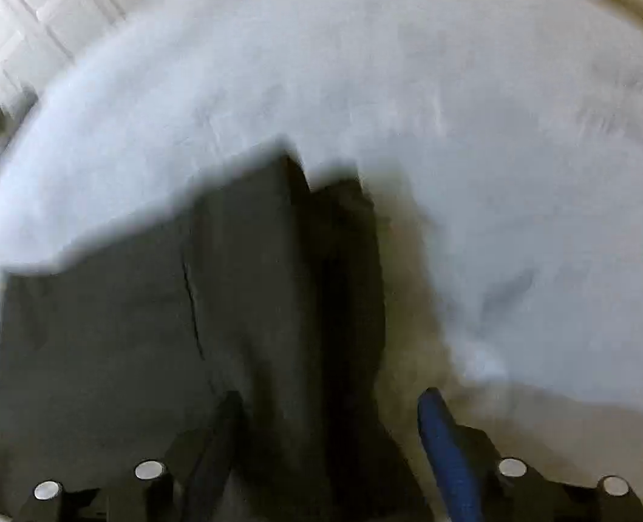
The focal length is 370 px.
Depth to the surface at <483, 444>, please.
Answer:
8.2cm.
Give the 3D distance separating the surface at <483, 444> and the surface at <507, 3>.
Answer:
37.4cm.
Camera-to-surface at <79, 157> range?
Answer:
43.6cm.
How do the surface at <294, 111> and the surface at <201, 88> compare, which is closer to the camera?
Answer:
The surface at <294, 111>.
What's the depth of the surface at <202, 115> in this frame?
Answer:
32.1cm.
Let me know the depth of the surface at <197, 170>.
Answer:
27.3cm.
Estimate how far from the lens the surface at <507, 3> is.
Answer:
26.4cm.
